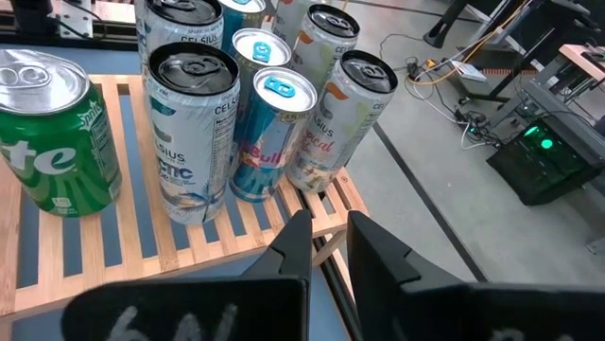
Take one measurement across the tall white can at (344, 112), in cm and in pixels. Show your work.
True span ≈ 15.7 cm
Opposite edges: (300, 187), (377, 58)
Apparent span = √((377 - 300)² + (187 - 58)²) = 150 px
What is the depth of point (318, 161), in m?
0.310
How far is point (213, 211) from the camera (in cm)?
28.2
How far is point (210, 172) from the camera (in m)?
0.233
